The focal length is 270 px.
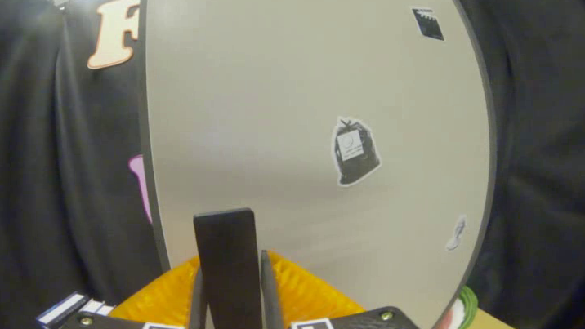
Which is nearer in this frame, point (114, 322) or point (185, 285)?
point (114, 322)

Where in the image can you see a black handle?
(226,281)

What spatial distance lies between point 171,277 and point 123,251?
67.4 centimetres

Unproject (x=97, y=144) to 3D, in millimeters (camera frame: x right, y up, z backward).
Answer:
(-531, 59, -595)

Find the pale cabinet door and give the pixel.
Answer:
(282,89)

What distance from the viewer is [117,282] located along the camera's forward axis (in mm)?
596

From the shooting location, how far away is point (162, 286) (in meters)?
0.100

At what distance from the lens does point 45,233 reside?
45.3 cm

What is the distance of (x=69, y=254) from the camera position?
0.505 meters

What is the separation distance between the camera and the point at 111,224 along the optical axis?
1.948 ft

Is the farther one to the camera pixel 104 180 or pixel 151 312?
pixel 104 180

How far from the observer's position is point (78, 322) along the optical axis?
0.052 meters

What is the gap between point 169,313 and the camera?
0.080 meters

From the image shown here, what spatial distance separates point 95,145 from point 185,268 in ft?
2.249

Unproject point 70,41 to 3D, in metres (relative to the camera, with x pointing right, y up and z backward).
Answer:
(-0.715, 0.474, -0.567)

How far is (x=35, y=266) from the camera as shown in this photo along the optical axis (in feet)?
1.271

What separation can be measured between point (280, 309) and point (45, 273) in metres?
0.740

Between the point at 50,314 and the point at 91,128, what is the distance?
581mm

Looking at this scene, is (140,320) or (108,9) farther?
(108,9)
